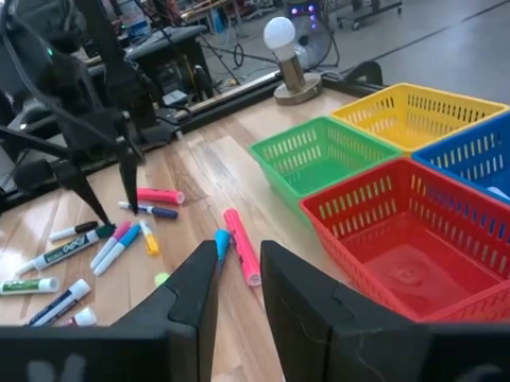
How far apart are the fingertips and the blue basket seen at [476, 157]? Give it in m. Reply in plain English.
=> Around 0.338 m to the blue basket seen at [476, 157].
Does the TCP fall short of the pink-tipped marker seen at [122, 228] after 0.82 m along its heading?
=> no
How much more forward travel do the fingers need to be level with the red basket seen at [436, 249]? Give it in m. Reply in plain English.
=> Something like 0.161 m.
distance gripper fingertips→the yellow-capped marker seen at [153, 247]? Give it in m. Reply in plain English.
=> Around 0.326 m, I'd say.
how much do we shift the wrist sideways to center the fingers on the red basket seen at [436, 249]
Give it in m. Reply in plain English.
=> My estimate is 0.186 m right.
